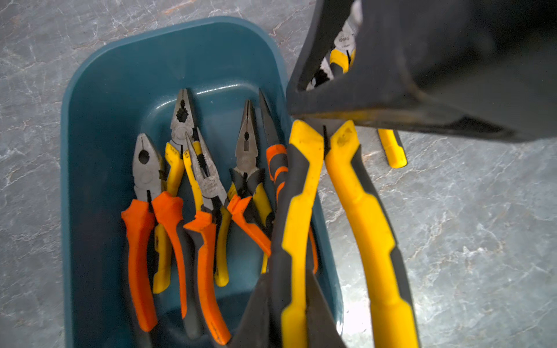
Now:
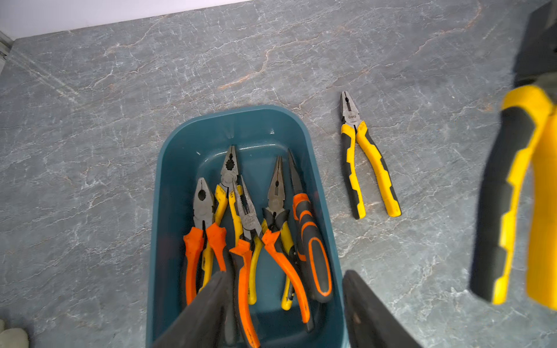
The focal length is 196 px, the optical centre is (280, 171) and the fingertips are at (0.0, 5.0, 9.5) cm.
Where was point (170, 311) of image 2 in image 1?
[111, 307]
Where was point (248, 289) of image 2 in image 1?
[215, 270]
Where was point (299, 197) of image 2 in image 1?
[273, 150]
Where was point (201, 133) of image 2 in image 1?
[132, 69]
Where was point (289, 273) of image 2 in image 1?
[264, 248]
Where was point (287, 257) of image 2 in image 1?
[261, 228]
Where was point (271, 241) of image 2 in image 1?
[239, 210]
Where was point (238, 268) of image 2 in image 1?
[196, 248]
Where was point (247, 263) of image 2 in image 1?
[209, 240]
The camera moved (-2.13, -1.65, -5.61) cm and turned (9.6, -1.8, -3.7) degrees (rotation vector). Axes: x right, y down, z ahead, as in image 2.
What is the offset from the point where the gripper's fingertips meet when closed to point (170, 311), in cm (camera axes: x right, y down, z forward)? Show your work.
In image 1: (111, 307)
Lens distortion: small
With the camera's turn undone = (111, 307) rotated by (-9.6, 1.8, 3.7) degrees = (89, 344)
Parallax in x = 89 - 170 = -81 px
Pixels from centre = 89 - 280 = -191 px
Depth = (focal length × move right - pixels from centre × move ahead) / parallax = (196 × (-2.13) - (-191) × (-5.61)) / (-81) = (-417.48 - 1071.51) / (-81) = -1488.99 / (-81) = 18.4 cm
Right of the camera ≈ -10.4 cm
Down from the camera ≈ 12.4 cm
From the fingertips = (right, down, depth) - fingertips = (-10.4, 12.4, 18.4) - (0.0, 5.0, 9.5) = (-10.4, 7.4, 8.9) cm
Between the fingers? no
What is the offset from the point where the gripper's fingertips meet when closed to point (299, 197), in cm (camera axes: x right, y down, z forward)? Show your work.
In image 1: (273, 150)
Lens distortion: small
With the camera's turn undone = (273, 150) rotated by (-9.6, 1.8, 3.7) degrees = (279, 183)
Parallax in x = 279 - 299 = -20 px
Pixels from centre = 279 - 280 = -1 px
Depth = (focal length × move right - pixels from centre × move ahead) / parallax = (196 × (-2.13) - (-1) × (-5.61)) / (-20) = (-417.48 - 5.61) / (-20) = -423.09 / (-20) = 21.2 cm
Right of the camera ≈ 2.0 cm
Down from the camera ≈ 2.6 cm
From the fingertips = (right, down, depth) - fingertips = (2.0, 2.6, 21.2) - (0.0, 5.0, 9.5) = (2.0, -2.4, 11.7) cm
Between the fingers? no
